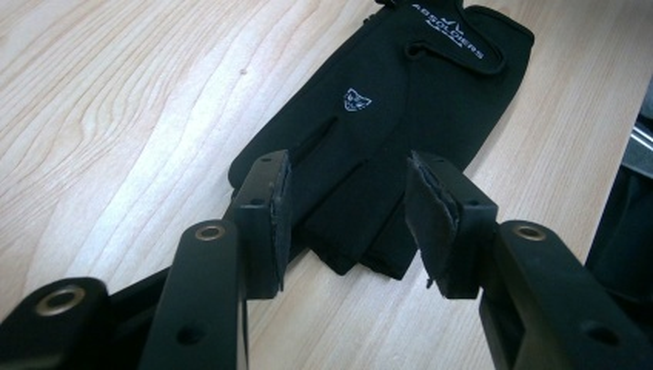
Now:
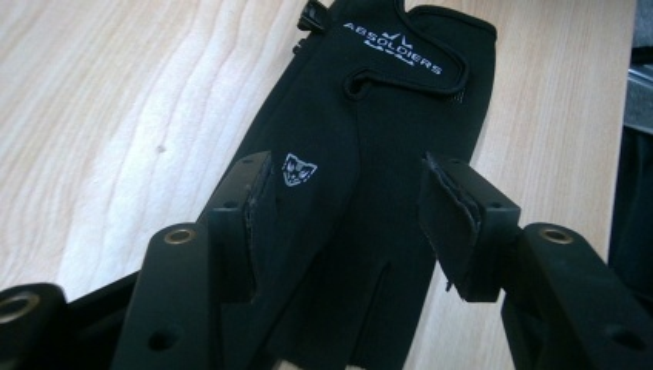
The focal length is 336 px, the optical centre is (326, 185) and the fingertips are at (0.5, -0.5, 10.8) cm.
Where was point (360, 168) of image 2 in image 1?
[403, 113]
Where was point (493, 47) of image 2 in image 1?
[529, 50]
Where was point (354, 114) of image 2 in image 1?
[408, 70]
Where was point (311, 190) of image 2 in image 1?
[363, 117]
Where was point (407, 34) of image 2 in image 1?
[461, 23]
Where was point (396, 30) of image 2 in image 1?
[453, 18]
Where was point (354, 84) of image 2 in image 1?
[412, 49]
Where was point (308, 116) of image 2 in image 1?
[371, 64]
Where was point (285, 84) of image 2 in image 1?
[357, 38]
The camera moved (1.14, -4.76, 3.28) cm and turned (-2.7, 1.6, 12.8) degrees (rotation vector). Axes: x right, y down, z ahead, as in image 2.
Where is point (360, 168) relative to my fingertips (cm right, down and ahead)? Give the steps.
Match in image 1: (403, 113)
Lens distortion: small
Corrected for the turn = (403, 113) rotated by (2.7, -1.6, -12.8) degrees = (374, 82)
Parallax in y = 82 - 168 = -86 px
Pixels from centre = 82 - 185 = -103 px
Depth = (focal length * move down - pixels from centre * move ahead) / parallax = (336 * (-4.76) - (-103) * 3.28) / (-86) = (-1599.36 - (-337.84)) / (-86) = -1261.52 / (-86) = 14.7 cm
Right of the camera = (x - centre x) * depth / focal length = (360 - 326) * 14.7 / 336 = 1.5 cm
Down from the camera = (y - centre y) * depth / focal length = (168 - 185) * 14.7 / 336 = -0.7 cm
Offset = (right, down, depth) - fingertips = (1.5, -0.7, 14.7) - (0.5, -0.5, 10.8) = (1.0, -0.2, 3.9) cm
Between the fingers? no
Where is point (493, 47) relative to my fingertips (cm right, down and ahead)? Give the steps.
Match in image 1: (529, 50)
Lens distortion: small
Corrected for the turn = (529, 50) rotated by (2.7, -1.6, -12.8) degrees = (484, -8)
Parallax in y = -8 - 47 = -55 px
Pixels from centre = -8 - 185 = -193 px
Depth = (focal length * move down - pixels from centre * move ahead) / parallax = (336 * (-4.76) - (-193) * 3.28) / (-55) = (-1599.36 - (-633.04)) / (-55) = -966.32 / (-55) = 17.6 cm
Right of the camera = (x - centre x) * depth / focal length = (493 - 326) * 17.6 / 336 = 8.7 cm
Down from the camera = (y - centre y) * depth / focal length = (47 - 185) * 17.6 / 336 = -7.2 cm
Offset = (right, down, depth) - fingertips = (8.7, -7.2, 17.6) - (0.5, -0.5, 10.8) = (8.2, -6.7, 6.8) cm
Between the fingers? no
